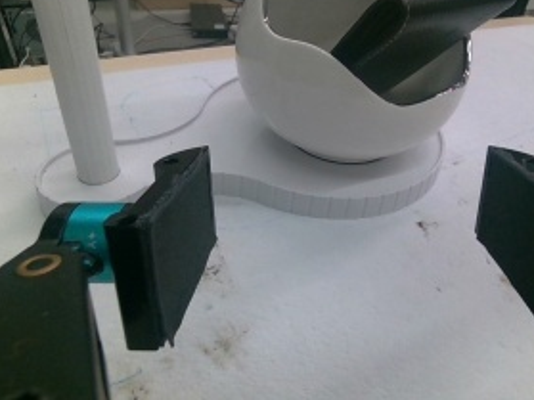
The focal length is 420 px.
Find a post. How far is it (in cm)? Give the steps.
Location: (71, 56)
Edges: (50, 65), (96, 53)
Size in the image = √((96 - 50)² + (65 - 53)²) = 48 px
Physical size ≈ 1.9 cm
Distance = focal length · physical size / size in the image = 420 · 1.9 / 48 = 16.6 cm
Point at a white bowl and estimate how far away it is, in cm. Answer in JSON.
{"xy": [330, 100], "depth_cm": 19.8}
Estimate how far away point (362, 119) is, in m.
0.20
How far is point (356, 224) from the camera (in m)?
0.23
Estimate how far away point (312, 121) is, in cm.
21.0
